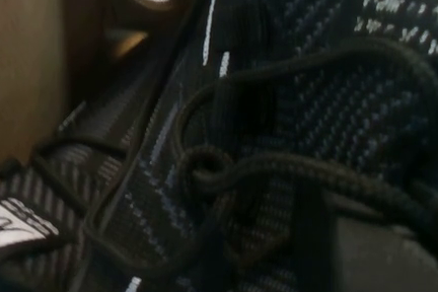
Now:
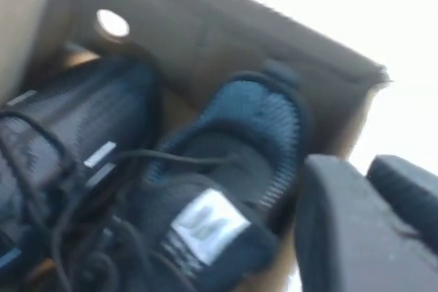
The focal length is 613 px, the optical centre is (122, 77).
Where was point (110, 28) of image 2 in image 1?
out of view
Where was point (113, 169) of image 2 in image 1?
hidden
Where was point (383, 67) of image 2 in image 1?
out of view
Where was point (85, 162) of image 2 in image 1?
hidden
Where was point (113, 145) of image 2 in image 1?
hidden
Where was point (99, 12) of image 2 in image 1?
out of view
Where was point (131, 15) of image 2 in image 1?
out of view
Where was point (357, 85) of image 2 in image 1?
out of view
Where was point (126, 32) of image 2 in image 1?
out of view
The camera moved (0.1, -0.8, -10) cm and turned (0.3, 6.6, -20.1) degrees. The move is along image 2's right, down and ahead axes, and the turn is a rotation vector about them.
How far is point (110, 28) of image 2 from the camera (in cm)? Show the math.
In image 1: out of view, so can't triangulate
Depth ≈ 43.4 cm
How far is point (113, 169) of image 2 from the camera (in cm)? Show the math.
In image 1: hidden, so can't triangulate
Depth ≈ 37.9 cm
